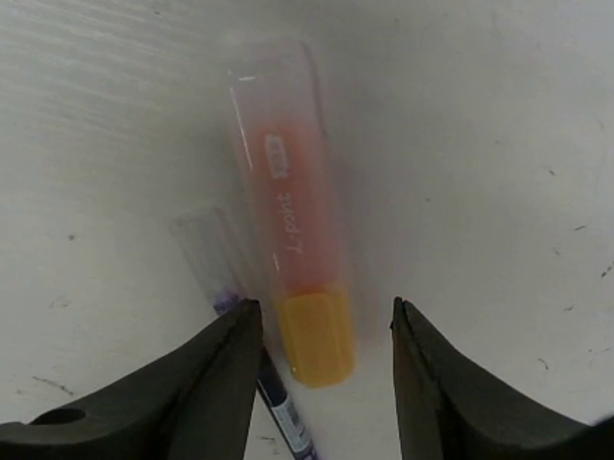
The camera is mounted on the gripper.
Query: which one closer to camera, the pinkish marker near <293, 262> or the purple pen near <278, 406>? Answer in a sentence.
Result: Of the pinkish marker near <293, 262> and the purple pen near <278, 406>, the one in front from the camera's view is the pinkish marker.
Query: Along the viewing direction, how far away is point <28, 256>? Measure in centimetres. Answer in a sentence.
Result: The distance from the camera to point <28, 256> is 18.1 cm.
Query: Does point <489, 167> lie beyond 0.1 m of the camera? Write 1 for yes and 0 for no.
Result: 1
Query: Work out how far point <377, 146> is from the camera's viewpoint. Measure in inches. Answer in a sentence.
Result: The distance between the lens and point <377, 146> is 6.6 in.
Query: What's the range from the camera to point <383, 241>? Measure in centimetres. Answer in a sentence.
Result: Measured from the camera, point <383, 241> is 18.6 cm away.
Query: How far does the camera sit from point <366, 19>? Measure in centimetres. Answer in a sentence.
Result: The distance between the lens and point <366, 19> is 14.7 cm.
